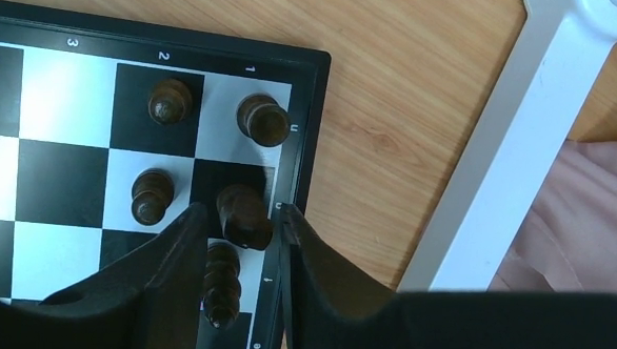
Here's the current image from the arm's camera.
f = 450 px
Work out whether the surface at 577,156 or the surface at 86,117 is the more distant one. Answer in JSON. -> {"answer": "surface at 577,156"}
Give me the direct distance from the surface at 86,117 to the surface at 577,156. In cm, please. Answer in JSON. -> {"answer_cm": 20.7}
depth of the surface at 45,22
In cm, please. Answer in JSON. -> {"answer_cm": 14.3}
Estimate the real-world distance between the surface at 298,117 and the surface at 45,22. In cm, please. Answer in JSON. -> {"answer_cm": 9.6}
Could you work out the distance between the surface at 123,1 and the surface at 216,265, in cm? Answer in JSON. -> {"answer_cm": 10.6}
Checking: how far is the surface at 298,117 from my camera right now, in cm? Answer in JSON. -> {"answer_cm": 17.4}
Checking: how far is the surface at 216,265 from my camera right now, in cm? Answer in JSON. -> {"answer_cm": 16.9}
